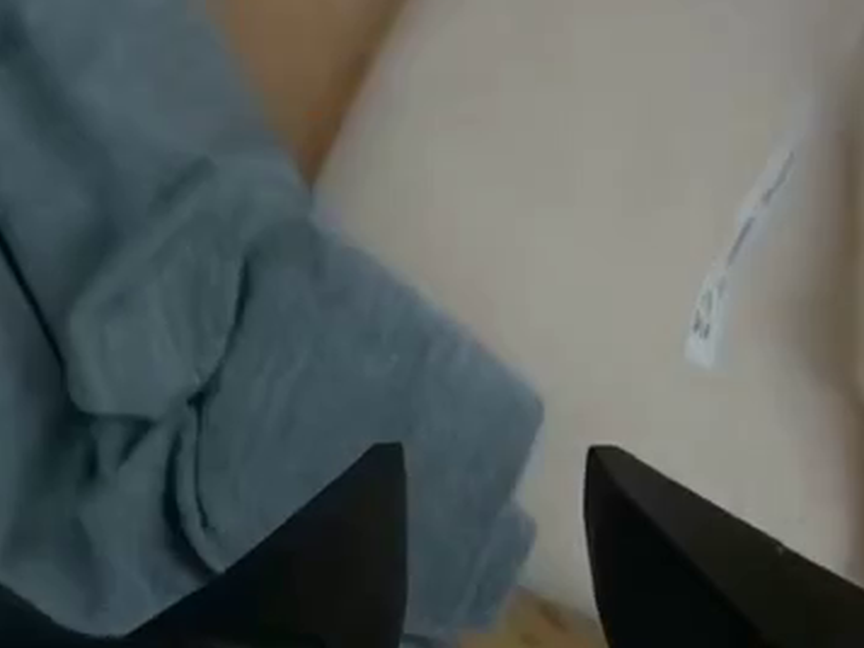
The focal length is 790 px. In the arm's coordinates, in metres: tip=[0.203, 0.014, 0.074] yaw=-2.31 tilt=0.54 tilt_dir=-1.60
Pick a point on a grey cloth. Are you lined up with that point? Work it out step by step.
Grey cloth: at (27, 349)
Going straight down, the gripper lands at: (386, 433)
Error right in the picture ≈ -0.062 m
Error up in the picture ≈ 0.016 m
Picture right, in the arm's axes = (cos(yaw), sin(yaw)) = (cos(-2.31), sin(-2.31)) = (-0.674, -0.739)
Picture up, in the arm's axes = (-sin(yaw), cos(yaw)) = (0.739, -0.674)
Move = error right × picture right + error up × picture up = -0.062 × (-0.674, -0.739) + 0.016 × (0.739, -0.674) = (0.054, 0.035) m
New position = tip + move = (0.203, 0.014) + (0.054, 0.035) = (0.257, 0.049) m
Length of the move = √(0.054² + 0.035²) = 0.064 m
Lined up (within 0.02 m)? 0.064 ≥ 0.02, so no
